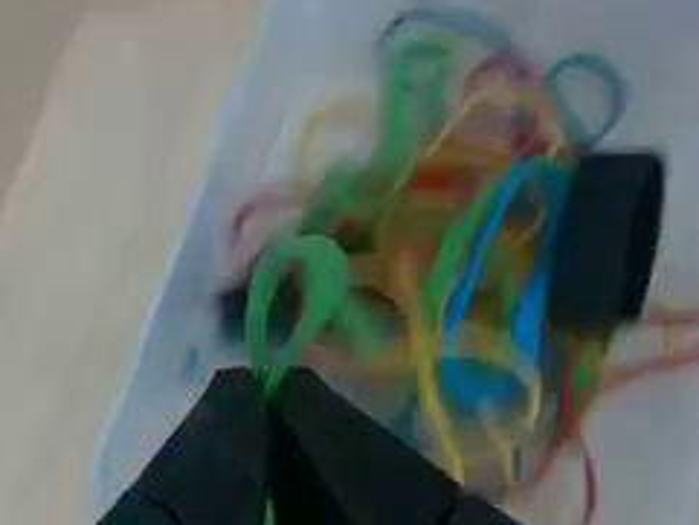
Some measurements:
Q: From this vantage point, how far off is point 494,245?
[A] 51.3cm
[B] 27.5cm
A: B
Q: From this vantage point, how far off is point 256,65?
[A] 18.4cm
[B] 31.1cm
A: B
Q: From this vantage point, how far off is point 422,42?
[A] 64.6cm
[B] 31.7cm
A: B
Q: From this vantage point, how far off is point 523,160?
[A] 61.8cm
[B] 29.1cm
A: B
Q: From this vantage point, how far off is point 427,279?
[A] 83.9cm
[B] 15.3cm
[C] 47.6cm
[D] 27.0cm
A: D
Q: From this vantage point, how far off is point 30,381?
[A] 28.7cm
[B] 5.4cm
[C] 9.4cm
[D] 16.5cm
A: A
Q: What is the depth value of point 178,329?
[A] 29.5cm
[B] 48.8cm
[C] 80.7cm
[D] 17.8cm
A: A
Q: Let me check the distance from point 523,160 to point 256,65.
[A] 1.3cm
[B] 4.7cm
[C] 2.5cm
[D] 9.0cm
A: D
